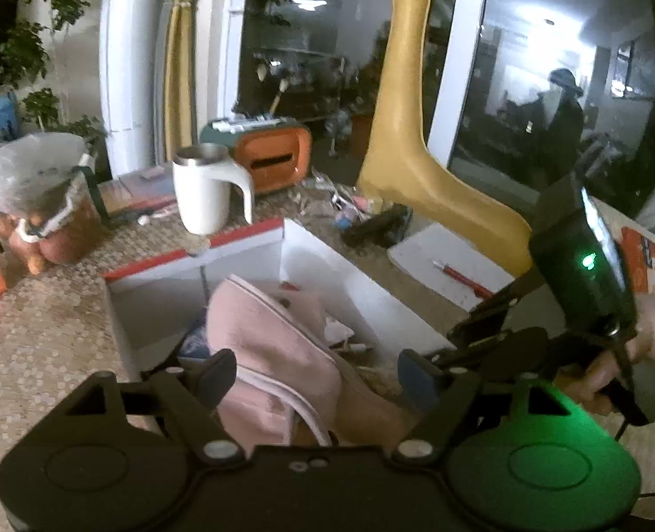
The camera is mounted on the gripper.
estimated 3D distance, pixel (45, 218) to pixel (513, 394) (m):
0.566
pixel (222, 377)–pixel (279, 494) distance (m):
0.075
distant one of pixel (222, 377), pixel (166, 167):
pixel (166, 167)
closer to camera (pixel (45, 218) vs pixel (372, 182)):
pixel (45, 218)
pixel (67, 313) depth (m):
0.332
